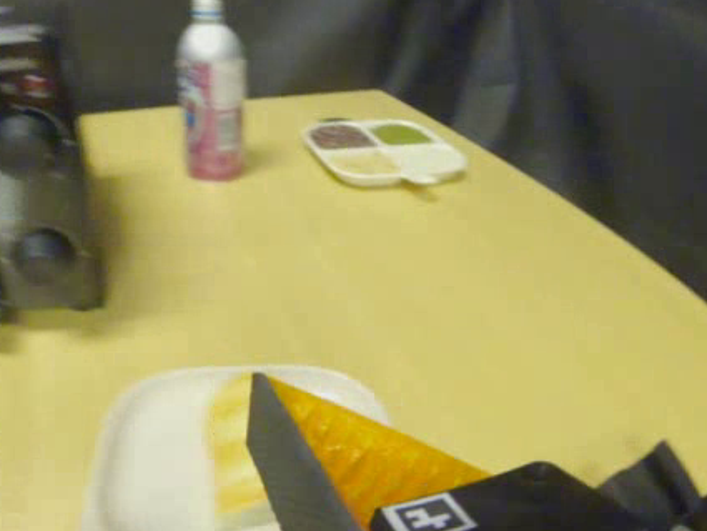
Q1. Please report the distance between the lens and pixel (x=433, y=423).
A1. 292 millimeters.

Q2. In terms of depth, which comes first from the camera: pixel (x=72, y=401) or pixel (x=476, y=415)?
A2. Pixel (x=72, y=401).

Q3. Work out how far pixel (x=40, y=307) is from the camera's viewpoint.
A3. 287 millimeters.

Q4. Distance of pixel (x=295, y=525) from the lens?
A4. 109 millimeters.

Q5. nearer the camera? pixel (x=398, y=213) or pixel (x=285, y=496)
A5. Pixel (x=285, y=496).

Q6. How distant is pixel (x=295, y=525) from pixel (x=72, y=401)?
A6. 202 millimeters.

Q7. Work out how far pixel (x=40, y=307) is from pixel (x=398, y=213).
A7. 318 millimeters.

